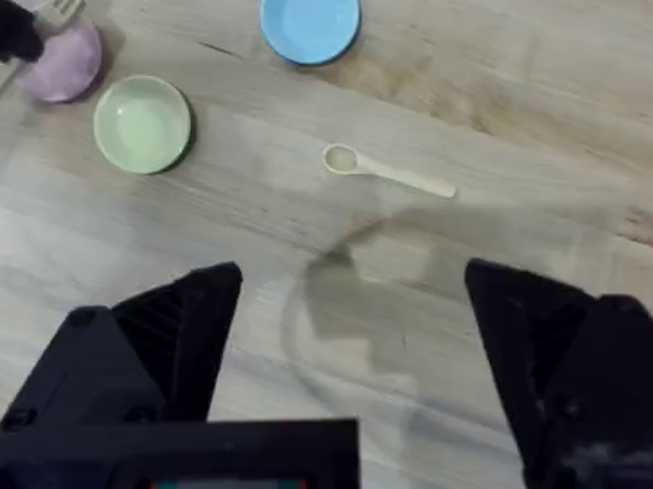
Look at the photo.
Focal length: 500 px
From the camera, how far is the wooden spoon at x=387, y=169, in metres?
Estimated at 0.401 metres.

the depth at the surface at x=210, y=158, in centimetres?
Depth: 41.5 centimetres.

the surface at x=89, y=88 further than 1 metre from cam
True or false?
False.

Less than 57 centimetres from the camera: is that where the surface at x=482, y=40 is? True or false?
True.

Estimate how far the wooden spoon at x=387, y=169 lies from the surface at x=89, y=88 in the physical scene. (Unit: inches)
Roughly 10.1 inches in a straight line.

